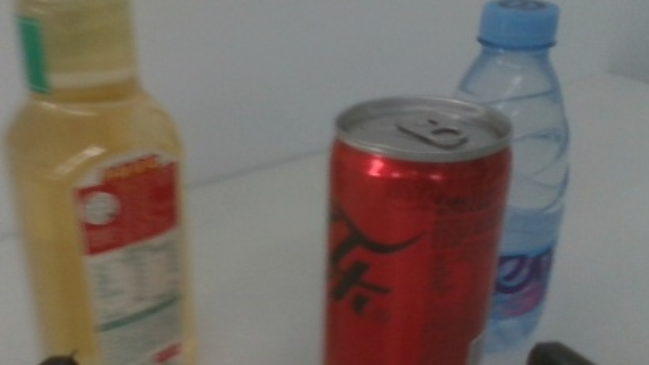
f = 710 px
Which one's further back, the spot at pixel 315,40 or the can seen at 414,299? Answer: The spot at pixel 315,40
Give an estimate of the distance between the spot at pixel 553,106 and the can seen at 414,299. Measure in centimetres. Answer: 14.1 cm
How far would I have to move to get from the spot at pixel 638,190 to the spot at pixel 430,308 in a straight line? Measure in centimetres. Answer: 37.3 cm
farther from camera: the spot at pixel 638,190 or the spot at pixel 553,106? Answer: The spot at pixel 638,190
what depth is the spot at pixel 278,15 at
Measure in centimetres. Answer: 52.1 cm
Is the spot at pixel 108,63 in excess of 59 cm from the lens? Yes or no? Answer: No
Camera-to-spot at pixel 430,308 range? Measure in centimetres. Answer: 21.7 cm
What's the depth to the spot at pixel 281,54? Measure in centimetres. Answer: 53.6 cm
